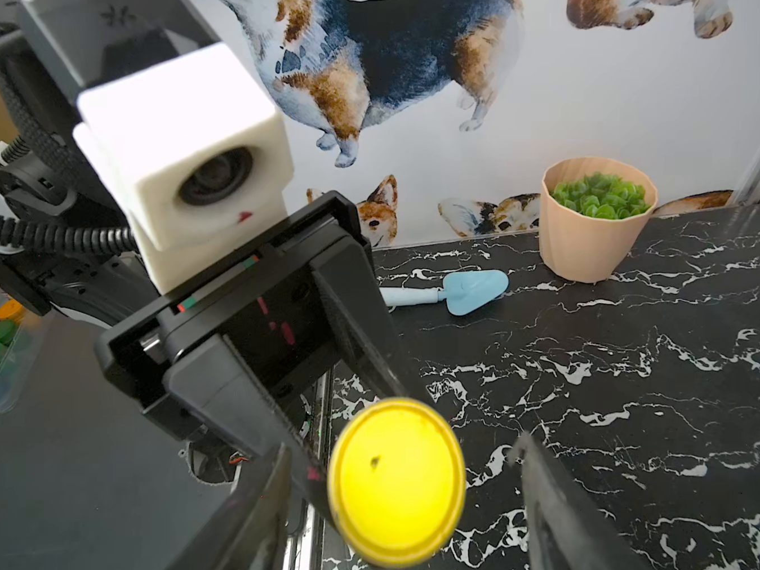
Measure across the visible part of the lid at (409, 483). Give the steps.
Physical size ~ 3.1 cm
Edge pixels: (327, 483), (466, 483)
Apparent size = 466 - 327 = 139 px
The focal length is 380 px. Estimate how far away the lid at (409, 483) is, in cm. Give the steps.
Depth = focal length * physical size / apparent size = 380 * 3.1 / 139 = 8.5 cm
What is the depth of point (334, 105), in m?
0.519
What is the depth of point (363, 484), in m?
0.086
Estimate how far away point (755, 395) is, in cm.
40.3
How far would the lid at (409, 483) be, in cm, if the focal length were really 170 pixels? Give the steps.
Depth = focal length * physical size / apparent size = 170 * 3.1 / 139 = 3.8 cm
